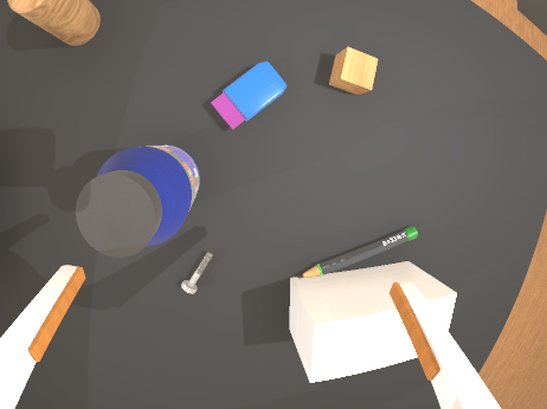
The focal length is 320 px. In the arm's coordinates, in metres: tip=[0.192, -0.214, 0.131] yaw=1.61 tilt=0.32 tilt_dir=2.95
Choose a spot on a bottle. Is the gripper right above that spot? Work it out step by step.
Bottle: at (134, 202)
Spot straight below the gripper: (227, 207)
Offset right in the picture ≈ -0.035 m
Offset up in the picture ≈ 0.025 m
Picture right, in the arm's axes = (cos(yaw), sin(yaw)) = (cos(1.61), sin(1.61)) = (-0.039, 0.999)
Picture up, in the arm's axes = (-sin(yaw), cos(yaw)) = (-0.999, -0.039)
Move = offset right · picture right + offset up · picture up = -0.035 · (-0.039, 0.999) + 0.025 · (-0.999, -0.039) = (-0.024, -0.036) m
Goal = tip + move = (0.192, -0.214) + (-0.024, -0.036) = (0.168, -0.250) m
Length of the move = √((-0.024)² + (-0.036)²) = 0.043 m
Lined up (within 0.02 m)? 0.043 ≥ 0.02, so no
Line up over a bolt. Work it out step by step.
Bolt: at (198, 272)
Spot straight below the gripper: (227, 207)
Offset right in the picture ≈ -0.020 m
Offset up in the picture ≈ -0.048 m
Picture right, in the arm's axes = (cos(yaw), sin(yaw)) = (cos(1.61), sin(1.61)) = (-0.039, 0.999)
Picture up, in the arm's axes = (-sin(yaw), cos(yaw)) = (-0.999, -0.039)
Move = offset right · picture right + offset up · picture up = -0.020 · (-0.039, 0.999) + (-0.048) · (-0.999, -0.039) = (0.049, -0.018) m
Goal = tip + move = (0.192, -0.214) + (0.049, -0.018) = (0.241, -0.232) m
Length of the move = √(0.049² + (-0.018)²) = 0.052 m
Lined up already (within 0.02 m)? 0.052 ≥ 0.02, so no
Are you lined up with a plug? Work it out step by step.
Plug: at (249, 95)
Spot straight below the gripper: (227, 207)
Offset right in the picture ≈ 0.010 m
Offset up in the picture ≈ 0.079 m
Picture right, in the arm's axes = (cos(yaw), sin(yaw)) = (cos(1.61), sin(1.61)) = (-0.039, 0.999)
Picture up, in the arm's axes = (-sin(yaw), cos(yaw)) = (-0.999, -0.039)
Move = offset right · picture right + offset up · picture up = 0.010 · (-0.039, 0.999) + 0.079 · (-0.999, -0.039) = (-0.079, 0.007) m
Goal = tip + move = (0.192, -0.214) + (-0.079, 0.007) = (0.113, -0.207) m
Length of the move = √((-0.079)² + 0.007²) = 0.079 m
Lined up (within 0.02 m)? 0.079 ≥ 0.02, so no
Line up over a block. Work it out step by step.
Block: at (353, 71)
Spot straight below the gripper: (227, 207)
Offset right in the picture ≈ 0.080 m
Offset up in the picture ≈ 0.100 m
Picture right, in the arm's axes = (cos(yaw), sin(yaw)) = (cos(1.61), sin(1.61)) = (-0.039, 0.999)
Picture up, in the arm's axes = (-sin(yaw), cos(yaw)) = (-0.999, -0.039)
Move = offset right · picture right + offset up · picture up = 0.080 · (-0.039, 0.999) + 0.100 · (-0.999, -0.039) = (-0.103, 0.076) m
Goal = tip + move = (0.192, -0.214) + (-0.103, 0.076) = (0.089, -0.138) m
Length of the move = √((-0.103)² + 0.076²) = 0.128 m
Lined up already (within 0.02 m)? 0.128 ≥ 0.02, so no
